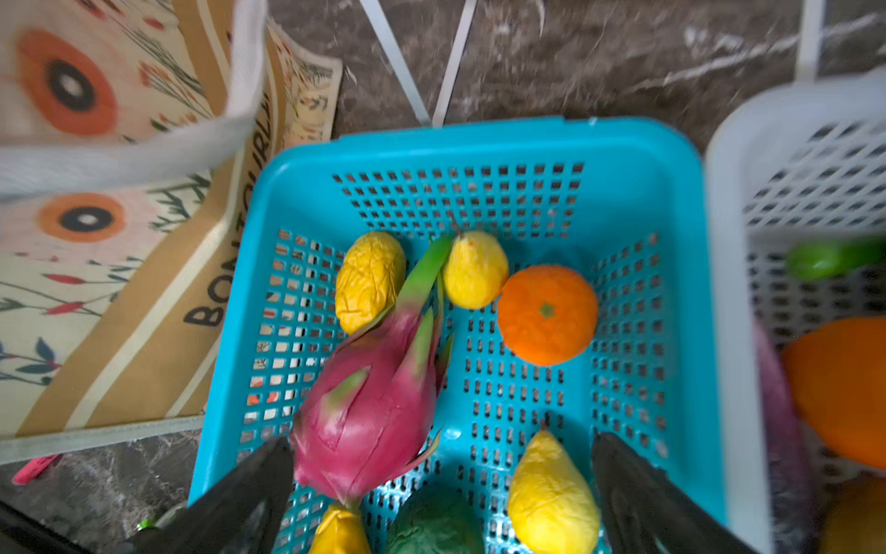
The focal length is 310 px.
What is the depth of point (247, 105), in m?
0.155
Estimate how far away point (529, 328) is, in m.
0.198
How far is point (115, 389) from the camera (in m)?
0.181
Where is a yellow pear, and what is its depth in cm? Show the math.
Pixel: (552, 508)
Opposite edges: (509, 515), (586, 483)
Apparent span = √((586 - 509)² + (515 - 483)²) = 83 px
Real span ≈ 5.0 cm
Distance = focal length × real span / apparent span = 310 × 5.0 / 83 = 18.7 cm
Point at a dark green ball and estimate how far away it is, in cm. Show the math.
Pixel: (435, 526)
Opposite edges: (395, 519), (476, 519)
Apparent span = 476 - 395 = 81 px
Real span ≈ 5.5 cm
Distance = focal length × real span / apparent span = 310 × 5.5 / 81 = 21.0 cm
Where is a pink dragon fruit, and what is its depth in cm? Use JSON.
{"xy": [364, 416], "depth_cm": 18.7}
